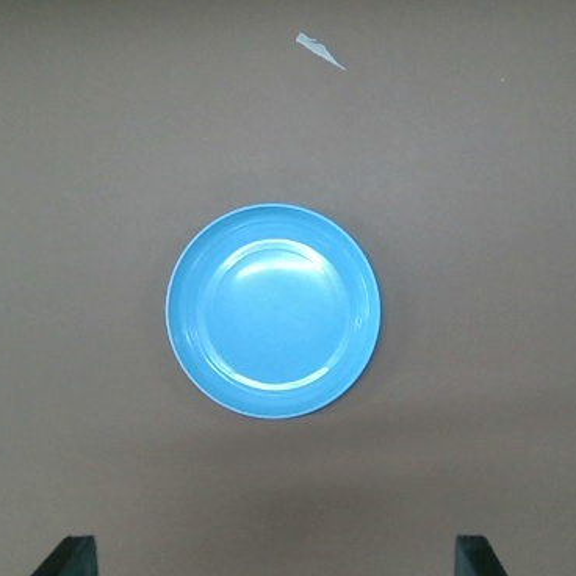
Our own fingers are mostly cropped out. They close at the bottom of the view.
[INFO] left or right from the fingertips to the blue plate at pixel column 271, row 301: Left.
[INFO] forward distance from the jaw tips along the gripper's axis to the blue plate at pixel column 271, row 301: 16.4 inches.
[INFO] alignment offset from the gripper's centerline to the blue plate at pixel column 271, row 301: 1.3 inches left, then 1.7 inches up.
